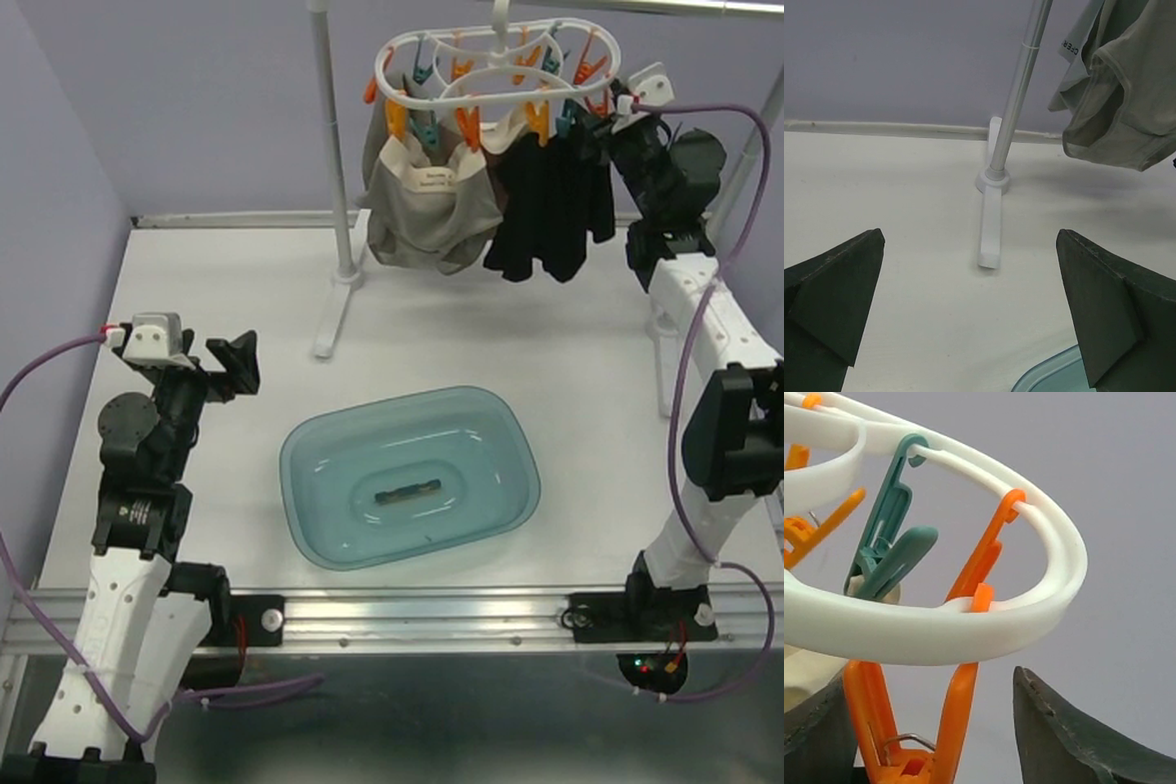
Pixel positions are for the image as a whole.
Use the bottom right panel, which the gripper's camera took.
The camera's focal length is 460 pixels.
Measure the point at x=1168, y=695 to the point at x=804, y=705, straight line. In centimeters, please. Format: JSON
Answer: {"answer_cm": 33.4}
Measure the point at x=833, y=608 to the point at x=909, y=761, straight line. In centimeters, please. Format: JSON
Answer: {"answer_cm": 5.5}
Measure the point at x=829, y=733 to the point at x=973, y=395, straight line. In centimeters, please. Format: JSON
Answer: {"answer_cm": 29.1}
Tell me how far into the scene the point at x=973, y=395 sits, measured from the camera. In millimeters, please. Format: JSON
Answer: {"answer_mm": 337}
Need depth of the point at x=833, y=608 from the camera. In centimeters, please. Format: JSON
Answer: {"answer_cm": 8.1}
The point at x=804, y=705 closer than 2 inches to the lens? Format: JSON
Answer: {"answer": false}
